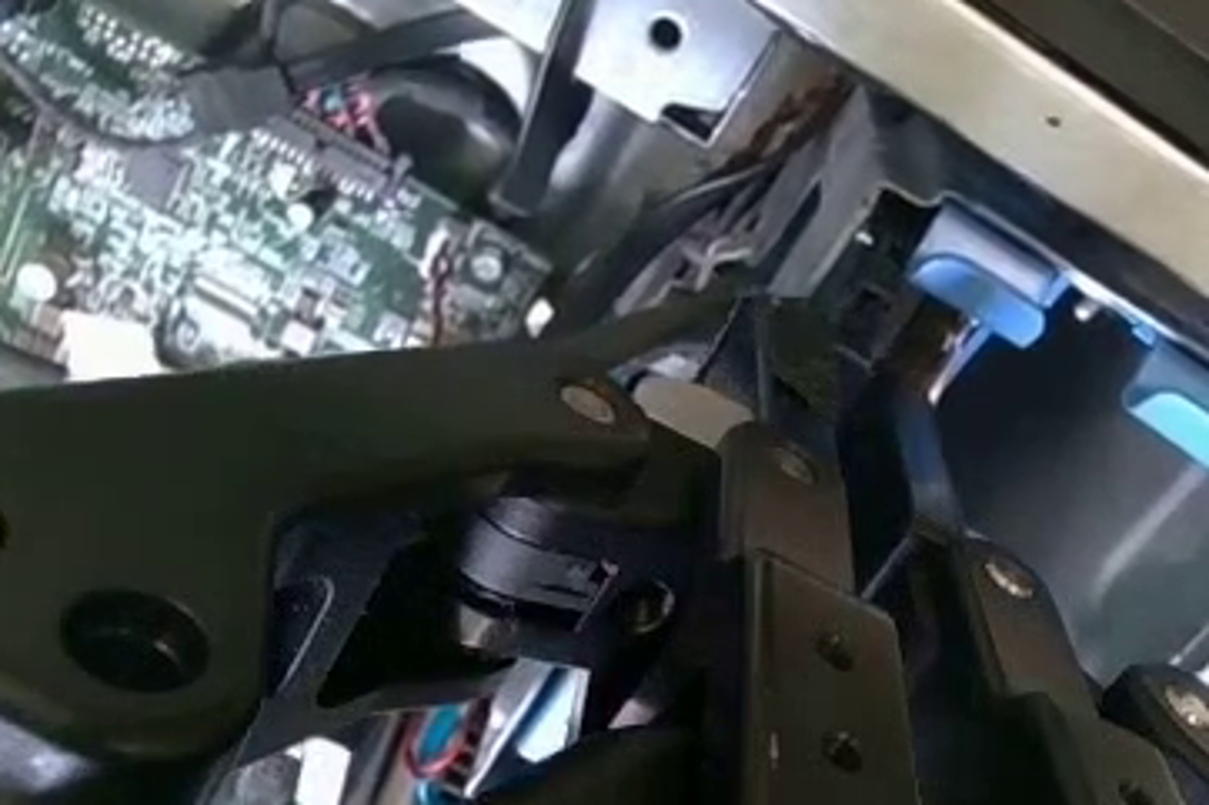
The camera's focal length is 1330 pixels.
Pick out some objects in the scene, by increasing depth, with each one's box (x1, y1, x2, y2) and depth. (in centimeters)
- blue plastic latch: [908, 207, 1065, 347], 14.8 cm
- black cable: [548, 154, 788, 334], 21.7 cm
- black cable: [284, 7, 501, 94], 26.3 cm

